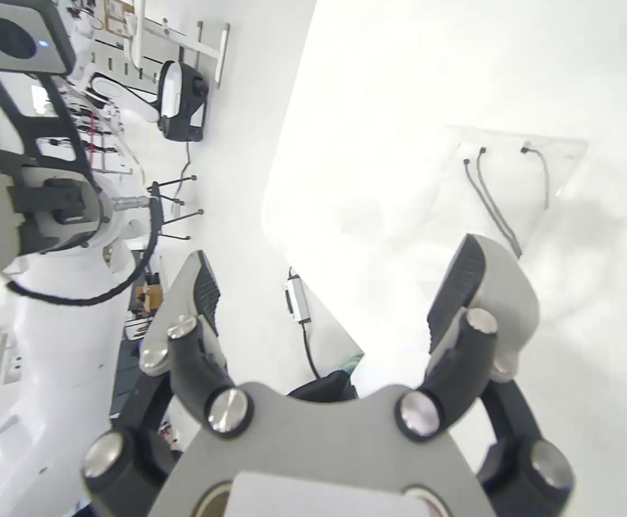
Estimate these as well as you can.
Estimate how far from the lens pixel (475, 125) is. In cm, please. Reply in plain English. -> Estimated at 19.7 centimetres.
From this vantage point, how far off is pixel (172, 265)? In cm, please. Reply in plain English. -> Somewhere near 375.5 centimetres.
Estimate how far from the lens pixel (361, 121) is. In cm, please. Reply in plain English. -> Pixel (361, 121) sits about 28.4 centimetres away.
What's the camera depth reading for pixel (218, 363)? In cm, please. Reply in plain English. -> It's about 8.0 centimetres away.
